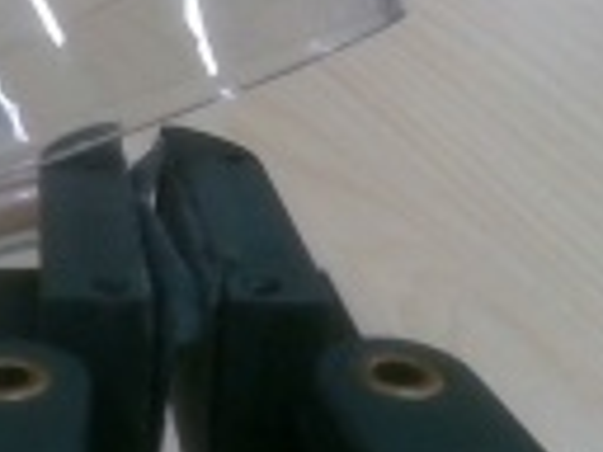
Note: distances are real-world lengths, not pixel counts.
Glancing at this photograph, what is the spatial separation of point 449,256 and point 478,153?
52 mm

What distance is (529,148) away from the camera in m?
0.361

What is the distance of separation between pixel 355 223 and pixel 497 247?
41 mm

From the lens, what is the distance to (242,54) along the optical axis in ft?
0.323

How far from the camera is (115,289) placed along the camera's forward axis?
7.9cm

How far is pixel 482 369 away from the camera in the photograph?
0.287 meters

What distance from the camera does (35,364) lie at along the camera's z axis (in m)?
0.071

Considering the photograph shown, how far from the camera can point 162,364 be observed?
3.22 inches

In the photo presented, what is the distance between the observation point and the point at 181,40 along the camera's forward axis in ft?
0.325

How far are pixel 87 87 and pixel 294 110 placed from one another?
253 millimetres

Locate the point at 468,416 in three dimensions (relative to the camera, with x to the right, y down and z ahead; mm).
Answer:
(10, 12, 71)

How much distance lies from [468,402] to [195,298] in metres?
0.023

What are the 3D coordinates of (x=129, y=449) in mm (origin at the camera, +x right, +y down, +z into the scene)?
(-13, 17, 78)

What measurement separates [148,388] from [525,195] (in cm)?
27.7

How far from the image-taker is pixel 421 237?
0.318 meters

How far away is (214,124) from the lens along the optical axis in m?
0.335

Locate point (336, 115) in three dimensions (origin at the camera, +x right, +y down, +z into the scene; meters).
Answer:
(0.010, -0.037, 0.351)
